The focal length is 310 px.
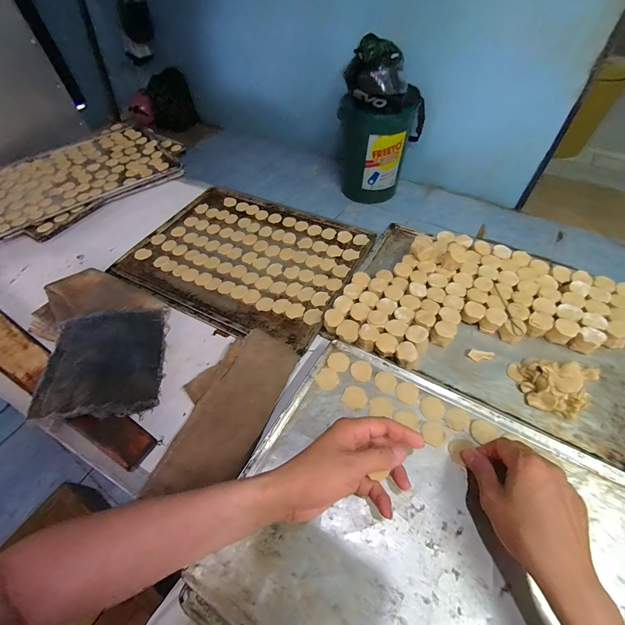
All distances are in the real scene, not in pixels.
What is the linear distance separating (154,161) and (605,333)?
3.453 feet

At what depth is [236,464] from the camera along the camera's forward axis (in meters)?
0.397

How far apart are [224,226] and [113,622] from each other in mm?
1019

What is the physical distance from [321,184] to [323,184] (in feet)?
0.067

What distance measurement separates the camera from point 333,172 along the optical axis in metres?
2.147

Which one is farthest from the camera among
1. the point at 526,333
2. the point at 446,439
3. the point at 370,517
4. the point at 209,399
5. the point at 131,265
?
the point at 131,265

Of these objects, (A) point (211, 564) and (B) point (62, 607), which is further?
(A) point (211, 564)

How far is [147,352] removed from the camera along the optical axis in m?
0.506

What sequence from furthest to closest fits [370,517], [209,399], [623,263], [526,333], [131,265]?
[623,263]
[131,265]
[526,333]
[209,399]
[370,517]

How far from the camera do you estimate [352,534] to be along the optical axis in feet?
1.114

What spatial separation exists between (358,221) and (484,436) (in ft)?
6.445

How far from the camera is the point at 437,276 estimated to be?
21.77 inches

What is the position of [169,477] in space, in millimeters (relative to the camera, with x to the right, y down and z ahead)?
(-179, 207, 390)

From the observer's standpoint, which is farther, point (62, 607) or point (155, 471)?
point (155, 471)

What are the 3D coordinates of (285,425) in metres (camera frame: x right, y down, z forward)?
(-0.035, 0.149, 0.409)

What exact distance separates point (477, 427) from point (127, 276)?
0.657 metres

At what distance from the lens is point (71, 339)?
0.508m

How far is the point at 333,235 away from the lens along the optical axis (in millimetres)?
671

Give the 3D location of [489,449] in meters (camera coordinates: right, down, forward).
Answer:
(0.200, 0.155, 0.351)

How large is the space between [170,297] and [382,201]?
6.125ft

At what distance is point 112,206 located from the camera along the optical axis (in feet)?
2.490

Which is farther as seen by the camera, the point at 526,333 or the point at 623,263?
the point at 623,263

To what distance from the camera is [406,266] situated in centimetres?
57.0
